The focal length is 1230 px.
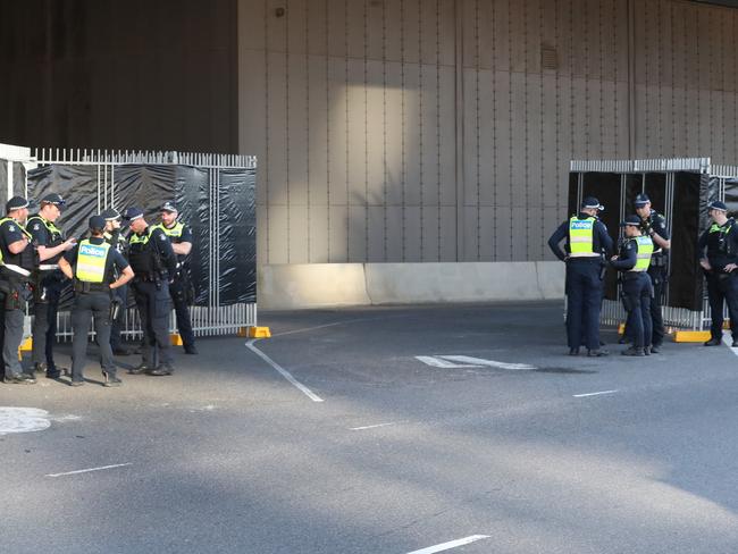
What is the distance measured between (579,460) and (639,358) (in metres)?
7.56

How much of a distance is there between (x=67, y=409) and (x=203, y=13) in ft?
54.8

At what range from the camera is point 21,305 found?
1411 cm

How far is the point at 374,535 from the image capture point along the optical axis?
7.38 m

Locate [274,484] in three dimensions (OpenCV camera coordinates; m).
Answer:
(-0.68, 1.48, 8.82)

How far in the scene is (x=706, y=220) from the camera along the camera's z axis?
19734 millimetres

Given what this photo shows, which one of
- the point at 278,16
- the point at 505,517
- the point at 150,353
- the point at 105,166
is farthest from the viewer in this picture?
the point at 278,16

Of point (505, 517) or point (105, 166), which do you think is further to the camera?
point (105, 166)

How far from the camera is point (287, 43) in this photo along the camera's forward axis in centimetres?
2747

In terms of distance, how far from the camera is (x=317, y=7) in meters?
27.9

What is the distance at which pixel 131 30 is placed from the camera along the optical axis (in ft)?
93.9

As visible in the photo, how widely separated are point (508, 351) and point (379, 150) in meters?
11.9

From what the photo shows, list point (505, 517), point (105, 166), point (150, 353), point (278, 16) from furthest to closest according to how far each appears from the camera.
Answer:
1. point (278, 16)
2. point (105, 166)
3. point (150, 353)
4. point (505, 517)

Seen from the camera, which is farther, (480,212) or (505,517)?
(480,212)

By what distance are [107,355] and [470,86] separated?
17.8m

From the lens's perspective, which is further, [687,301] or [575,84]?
[575,84]

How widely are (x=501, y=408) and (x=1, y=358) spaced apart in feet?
19.6

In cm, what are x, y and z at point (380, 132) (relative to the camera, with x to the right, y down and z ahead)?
(28, -337, 2869)

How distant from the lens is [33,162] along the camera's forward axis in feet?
58.3

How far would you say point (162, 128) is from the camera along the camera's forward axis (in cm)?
2794

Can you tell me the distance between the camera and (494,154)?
3048 centimetres

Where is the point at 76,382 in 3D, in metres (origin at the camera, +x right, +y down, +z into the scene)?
(-3.32, 1.19, 14.01)

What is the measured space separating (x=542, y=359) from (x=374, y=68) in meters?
13.5
